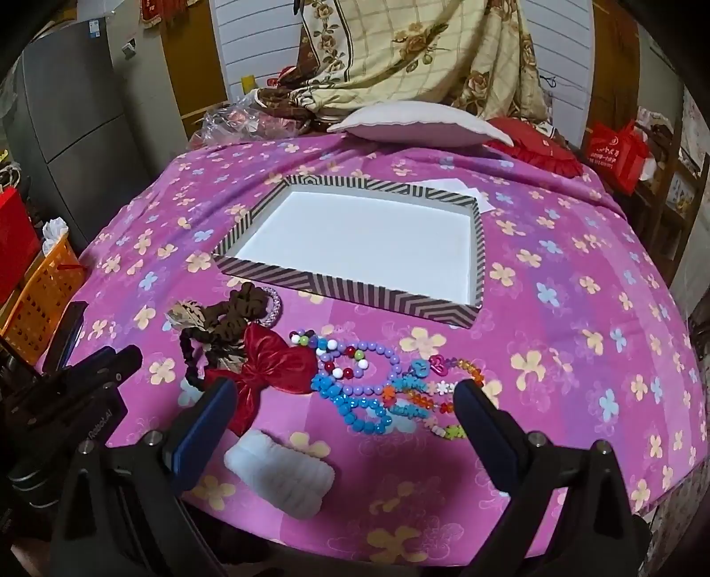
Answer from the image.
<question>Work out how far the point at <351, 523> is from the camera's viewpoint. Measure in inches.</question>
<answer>6 inches.</answer>
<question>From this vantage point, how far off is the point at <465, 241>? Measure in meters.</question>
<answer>0.35 meters.</answer>
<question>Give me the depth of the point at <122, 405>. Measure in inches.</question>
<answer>4 inches.</answer>
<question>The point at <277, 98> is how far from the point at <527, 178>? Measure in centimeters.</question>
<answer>91 centimeters.</answer>
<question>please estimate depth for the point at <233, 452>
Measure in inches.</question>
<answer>7 inches.</answer>
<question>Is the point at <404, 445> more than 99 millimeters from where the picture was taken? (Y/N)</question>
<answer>Y.</answer>
